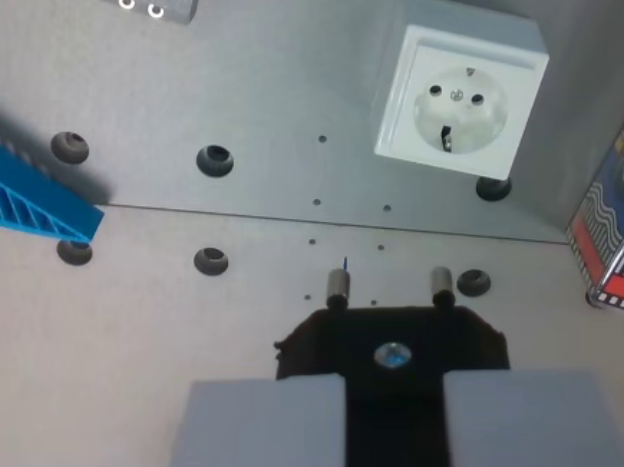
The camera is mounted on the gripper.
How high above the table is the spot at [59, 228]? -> 0.028 metres
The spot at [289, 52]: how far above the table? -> 0.000 metres
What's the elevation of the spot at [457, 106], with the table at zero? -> 0.032 metres
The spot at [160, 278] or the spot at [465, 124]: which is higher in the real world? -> the spot at [465, 124]
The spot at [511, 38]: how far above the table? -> 0.033 metres
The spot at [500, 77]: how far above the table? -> 0.049 metres
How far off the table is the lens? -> 0.381 metres
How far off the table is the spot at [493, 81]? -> 0.047 metres
